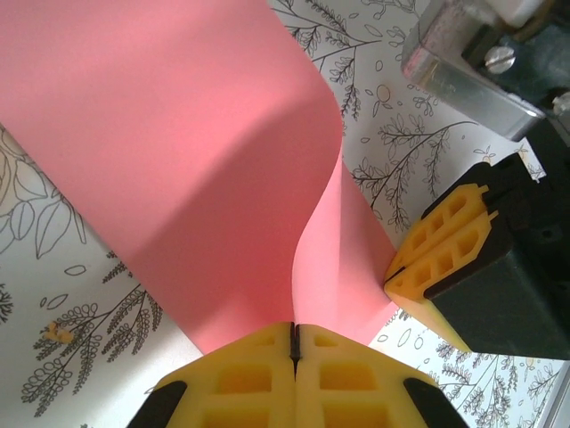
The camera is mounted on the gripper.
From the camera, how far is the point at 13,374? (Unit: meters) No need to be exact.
0.10 meters.
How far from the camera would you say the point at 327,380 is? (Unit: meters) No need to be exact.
0.07 meters.
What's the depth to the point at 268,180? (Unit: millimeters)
141 millimeters.
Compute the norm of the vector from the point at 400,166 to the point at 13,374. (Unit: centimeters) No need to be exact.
17 centimeters.
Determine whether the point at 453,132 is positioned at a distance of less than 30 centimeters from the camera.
Yes.
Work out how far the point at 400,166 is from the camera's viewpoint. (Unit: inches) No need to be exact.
7 inches.
